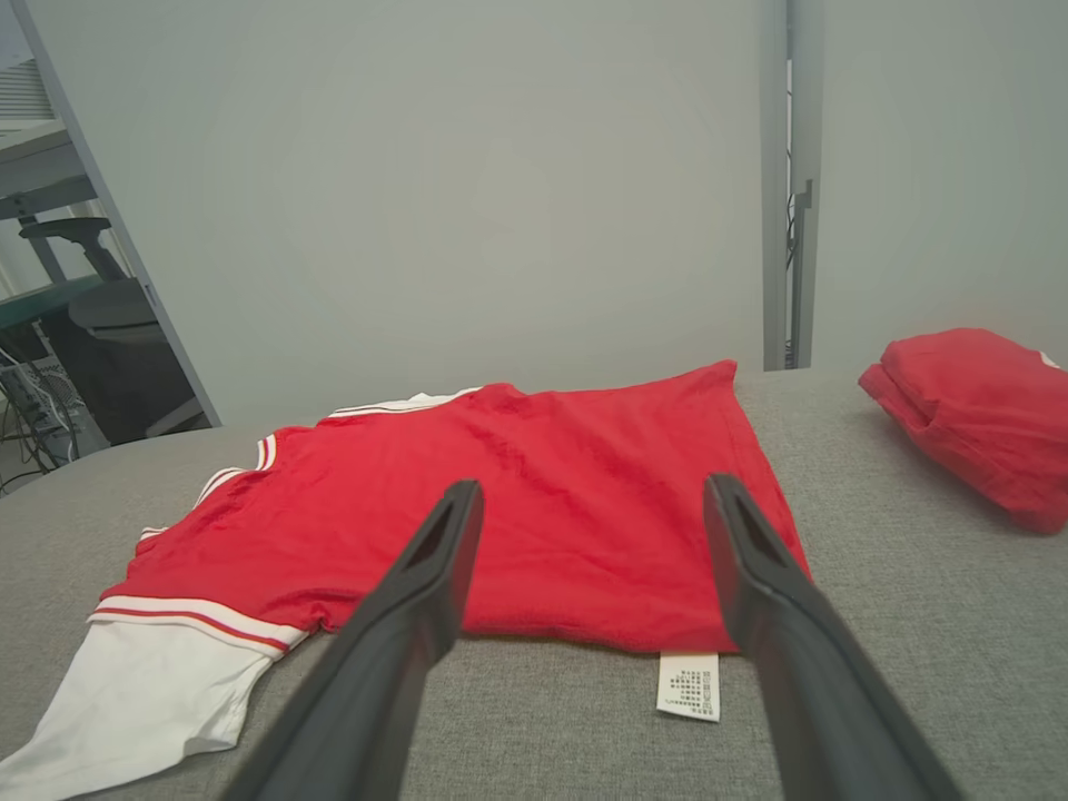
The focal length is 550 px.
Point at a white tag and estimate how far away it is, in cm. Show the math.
Pixel: (688, 691)
Edges: (687, 717), (689, 654)
Size in pixels = √((689 − 687)² + (717 − 654)²) = 63 px
Actual size ≈ 2.5 cm
Depth = focal length × actual size / size in pixels = 550 × 2.5 / 63 = 21.8 cm
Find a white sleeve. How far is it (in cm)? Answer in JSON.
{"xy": [154, 693], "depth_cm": 26.4}
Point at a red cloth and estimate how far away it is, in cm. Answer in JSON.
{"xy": [1014, 424], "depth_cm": 27.7}
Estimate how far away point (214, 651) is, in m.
0.28
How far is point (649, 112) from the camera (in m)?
0.69
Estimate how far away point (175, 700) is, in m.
0.26
